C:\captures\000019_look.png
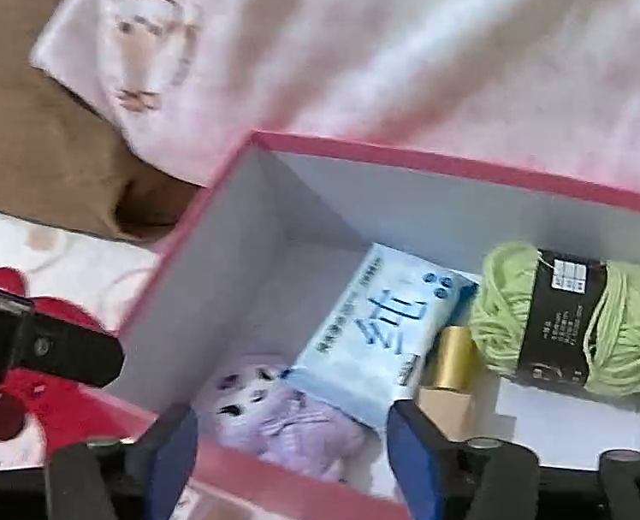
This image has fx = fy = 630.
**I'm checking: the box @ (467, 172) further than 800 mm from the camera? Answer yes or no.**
No.

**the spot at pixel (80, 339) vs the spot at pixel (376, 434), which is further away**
The spot at pixel (376, 434).

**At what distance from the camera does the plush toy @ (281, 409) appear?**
Around 360 mm.

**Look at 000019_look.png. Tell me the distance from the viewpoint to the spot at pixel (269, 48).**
Around 395 mm.

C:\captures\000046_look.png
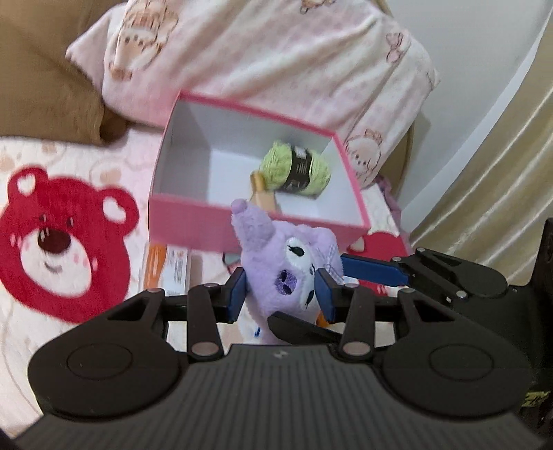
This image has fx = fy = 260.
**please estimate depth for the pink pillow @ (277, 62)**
Around 367 mm.

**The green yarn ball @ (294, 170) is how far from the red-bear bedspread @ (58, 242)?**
Around 364 mm.

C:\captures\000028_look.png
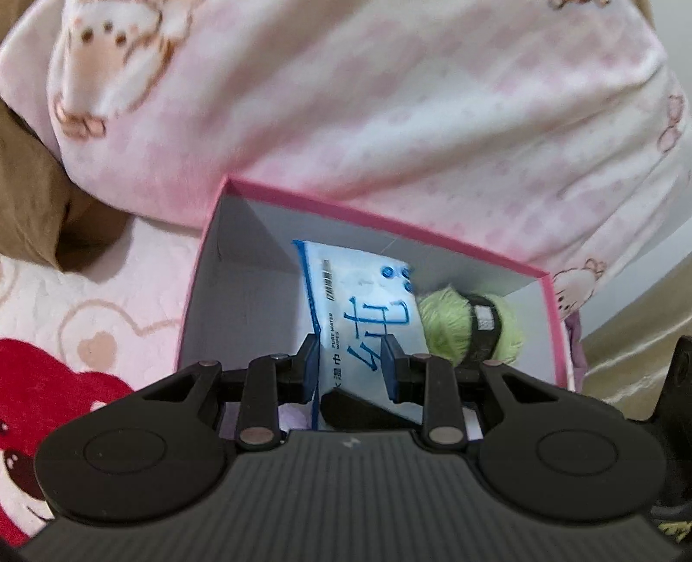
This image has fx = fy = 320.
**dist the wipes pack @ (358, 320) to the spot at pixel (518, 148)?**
Around 168 mm.

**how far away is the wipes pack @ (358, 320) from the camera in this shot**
Around 164 mm.

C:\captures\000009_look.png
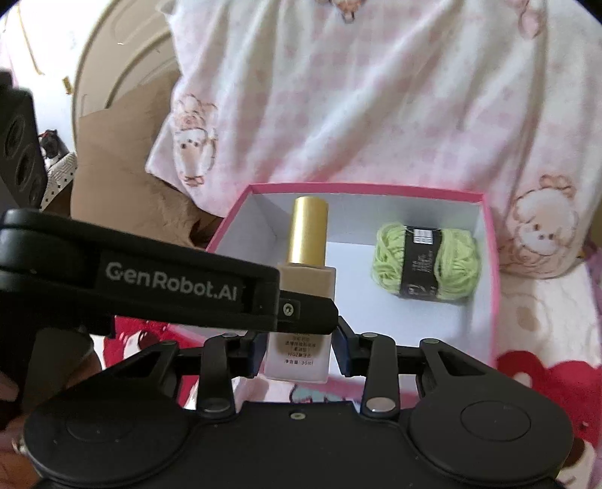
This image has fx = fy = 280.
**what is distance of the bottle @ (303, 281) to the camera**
Around 143 mm.

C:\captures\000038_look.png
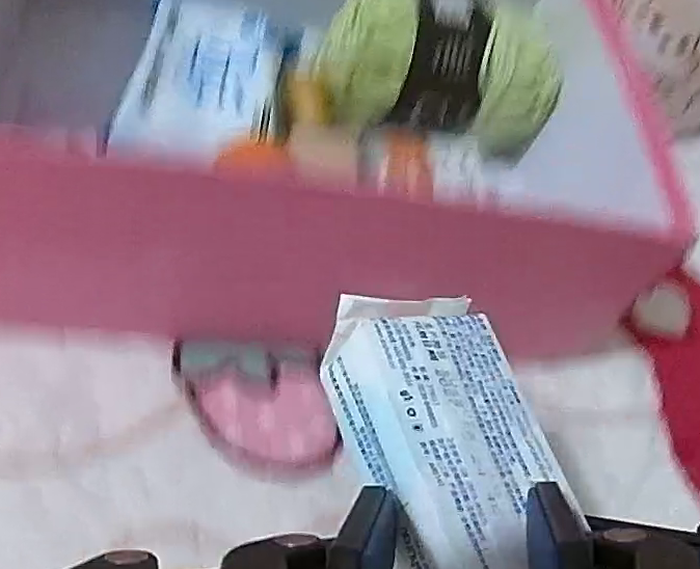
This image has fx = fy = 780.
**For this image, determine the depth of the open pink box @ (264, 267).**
Around 261 mm.

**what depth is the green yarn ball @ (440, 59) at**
Around 349 mm.

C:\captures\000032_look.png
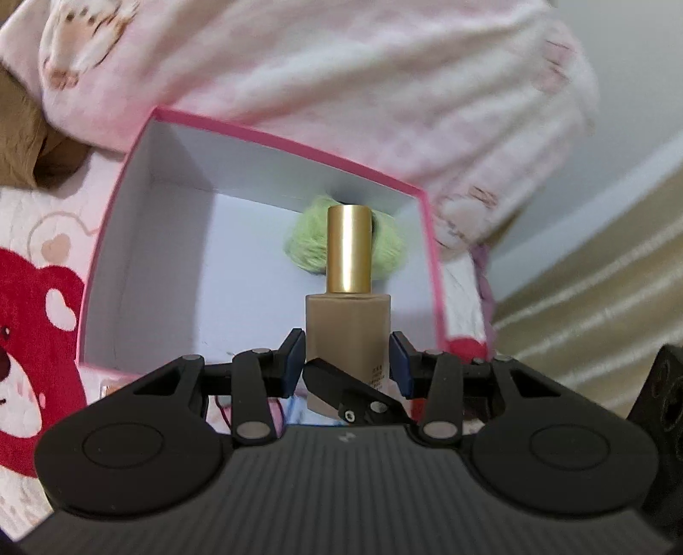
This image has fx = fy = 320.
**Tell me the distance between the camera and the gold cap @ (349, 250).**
Around 165 mm.

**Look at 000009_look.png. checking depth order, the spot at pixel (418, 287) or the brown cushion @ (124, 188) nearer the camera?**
The spot at pixel (418, 287).

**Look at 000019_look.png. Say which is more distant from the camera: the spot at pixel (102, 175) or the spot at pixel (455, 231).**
The spot at pixel (102, 175).

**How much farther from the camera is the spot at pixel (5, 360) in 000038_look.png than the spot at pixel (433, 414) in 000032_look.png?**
208 mm.

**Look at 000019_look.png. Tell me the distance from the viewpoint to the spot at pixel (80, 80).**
Around 467 mm.

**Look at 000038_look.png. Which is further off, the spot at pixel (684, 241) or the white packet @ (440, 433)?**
The spot at pixel (684, 241).

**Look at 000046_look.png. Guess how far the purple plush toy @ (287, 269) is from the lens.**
Around 144 mm.

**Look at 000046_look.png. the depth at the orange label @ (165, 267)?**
Around 270 mm.

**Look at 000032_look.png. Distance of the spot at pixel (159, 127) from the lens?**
Around 217 mm.

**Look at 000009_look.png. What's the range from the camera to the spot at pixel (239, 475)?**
Around 37 mm.

